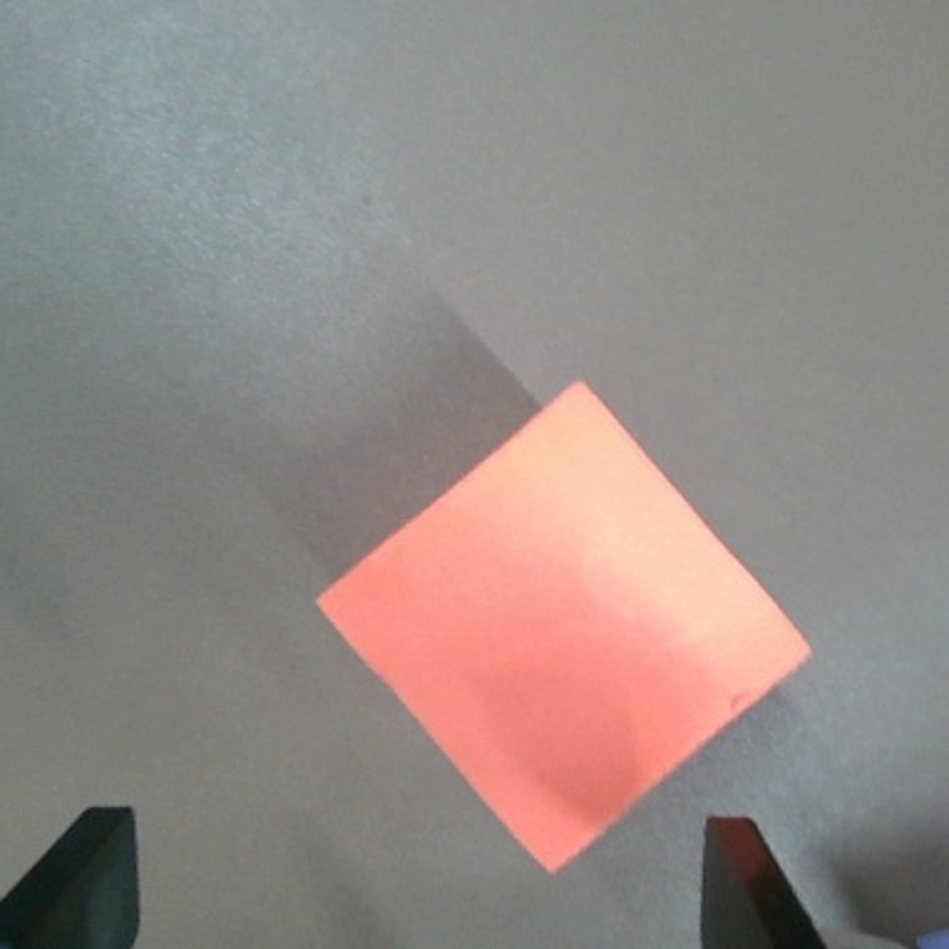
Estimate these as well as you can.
In this image, how far are the gripper's fingertips from the orange block near (565, 619)? A rough figure will do.
Answer:
About 5 cm.
